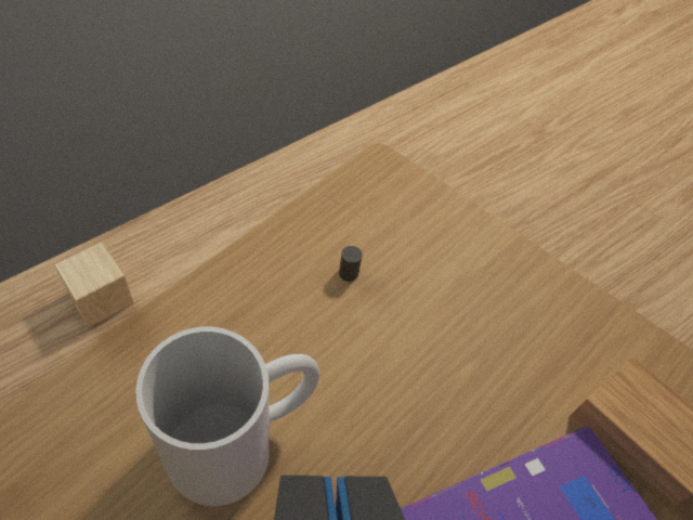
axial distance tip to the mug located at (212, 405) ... 28.7 centimeters
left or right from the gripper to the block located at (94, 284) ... left
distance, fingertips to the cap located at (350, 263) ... 36.5 centimeters
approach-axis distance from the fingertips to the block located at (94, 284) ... 32.6 centimeters
